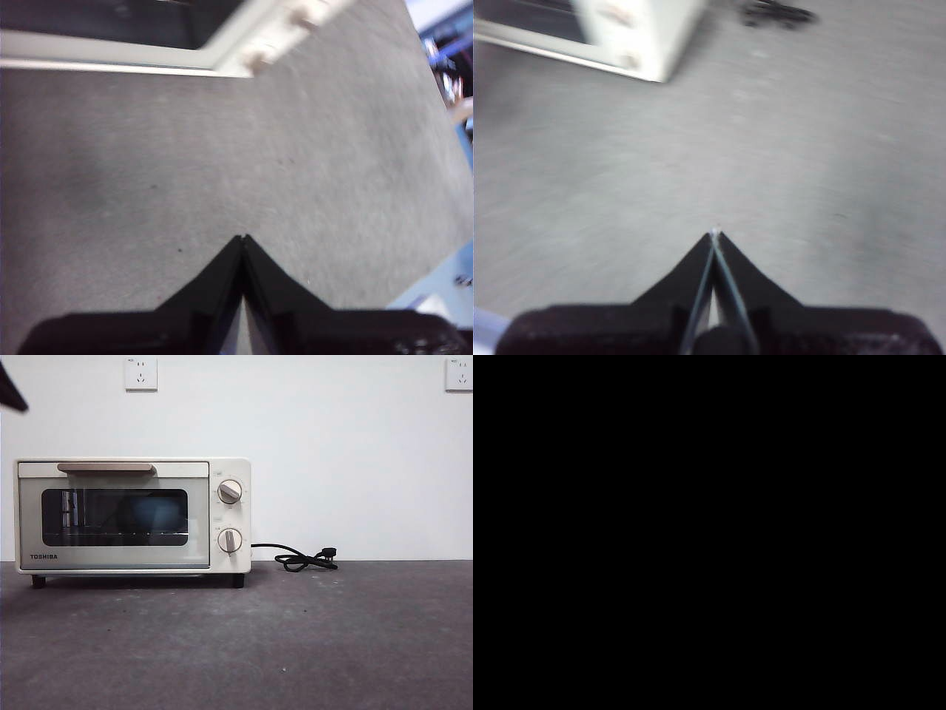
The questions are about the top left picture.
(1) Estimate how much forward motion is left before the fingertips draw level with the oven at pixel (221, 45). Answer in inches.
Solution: approximately 10.7 inches
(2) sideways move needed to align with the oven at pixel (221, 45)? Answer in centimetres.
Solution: 2.2 centimetres to the left
